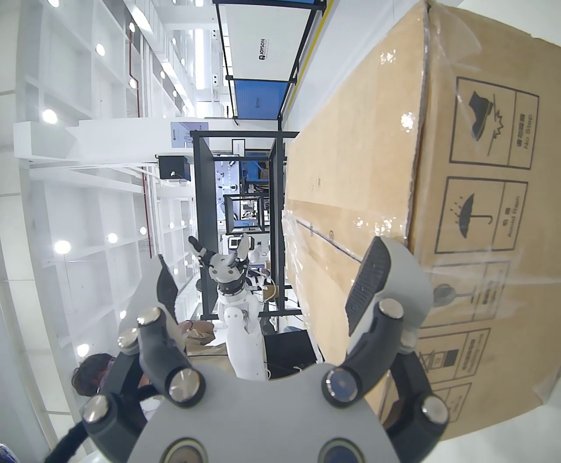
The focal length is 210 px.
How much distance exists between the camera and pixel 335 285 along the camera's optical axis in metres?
0.170

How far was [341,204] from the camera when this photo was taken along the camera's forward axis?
0.500 ft

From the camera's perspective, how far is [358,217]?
5.11 inches

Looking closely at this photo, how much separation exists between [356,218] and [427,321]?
0.065 m

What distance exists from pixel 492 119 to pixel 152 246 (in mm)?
5518

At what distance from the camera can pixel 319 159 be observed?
198mm

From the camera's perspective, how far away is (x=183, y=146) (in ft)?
10.873

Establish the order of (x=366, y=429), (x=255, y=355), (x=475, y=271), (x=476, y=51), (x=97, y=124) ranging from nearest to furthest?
1. (x=366, y=429)
2. (x=476, y=51)
3. (x=475, y=271)
4. (x=255, y=355)
5. (x=97, y=124)

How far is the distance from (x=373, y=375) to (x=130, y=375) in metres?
0.077

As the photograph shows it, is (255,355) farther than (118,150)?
No

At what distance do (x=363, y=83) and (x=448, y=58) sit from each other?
0.172 feet

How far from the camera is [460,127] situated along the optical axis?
0.258ft

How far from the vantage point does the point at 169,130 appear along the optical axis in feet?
10.649

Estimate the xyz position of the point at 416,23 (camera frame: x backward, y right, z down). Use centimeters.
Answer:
(-7.3, 5.5, -8.1)

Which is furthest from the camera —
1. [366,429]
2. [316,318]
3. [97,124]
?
[97,124]

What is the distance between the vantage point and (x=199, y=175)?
0.861m

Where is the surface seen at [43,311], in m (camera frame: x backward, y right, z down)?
(-2.493, -2.952, 1.016)

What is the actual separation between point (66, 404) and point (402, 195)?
171.76 inches

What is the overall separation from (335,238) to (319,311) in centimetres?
8.4

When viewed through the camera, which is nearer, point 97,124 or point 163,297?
point 163,297

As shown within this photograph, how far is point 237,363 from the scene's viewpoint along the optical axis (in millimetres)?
513

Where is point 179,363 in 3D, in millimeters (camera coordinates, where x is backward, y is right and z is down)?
(-62, -29, 40)

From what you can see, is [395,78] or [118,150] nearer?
[395,78]
